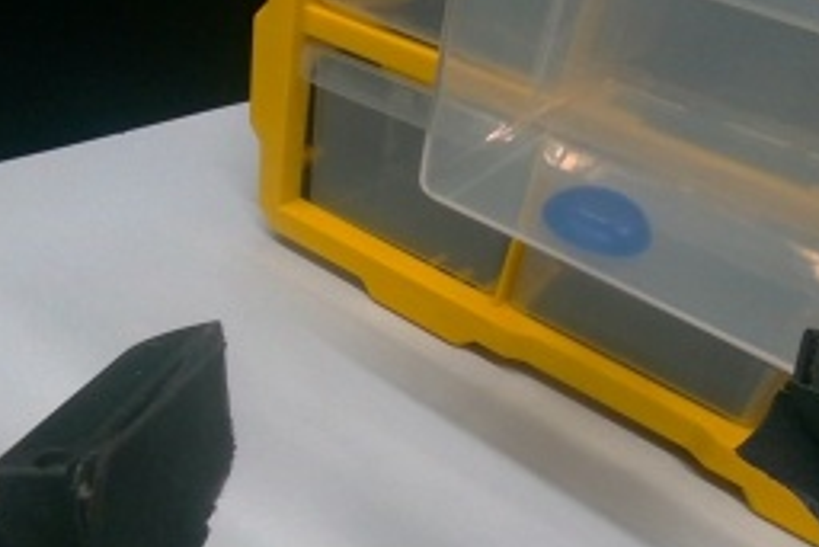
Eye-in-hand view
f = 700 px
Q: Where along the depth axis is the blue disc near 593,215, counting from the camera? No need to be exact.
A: 17 centimeters.
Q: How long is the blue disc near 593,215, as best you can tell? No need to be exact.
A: 3 centimeters.
